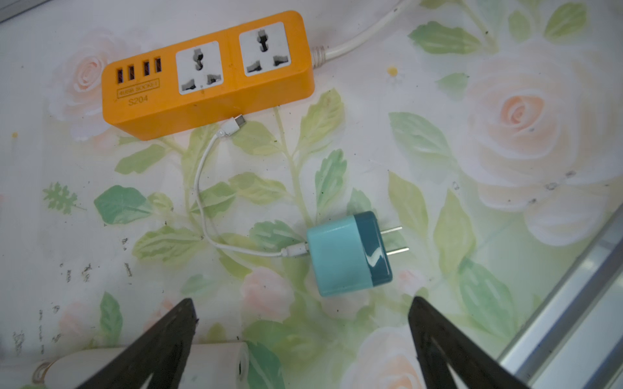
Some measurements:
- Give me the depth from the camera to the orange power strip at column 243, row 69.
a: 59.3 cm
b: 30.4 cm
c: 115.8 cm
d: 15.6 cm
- d
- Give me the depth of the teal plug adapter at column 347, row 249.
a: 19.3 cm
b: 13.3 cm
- b
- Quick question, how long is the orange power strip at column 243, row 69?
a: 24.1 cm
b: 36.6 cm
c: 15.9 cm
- c
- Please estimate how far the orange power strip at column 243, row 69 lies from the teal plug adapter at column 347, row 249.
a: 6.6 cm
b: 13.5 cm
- b
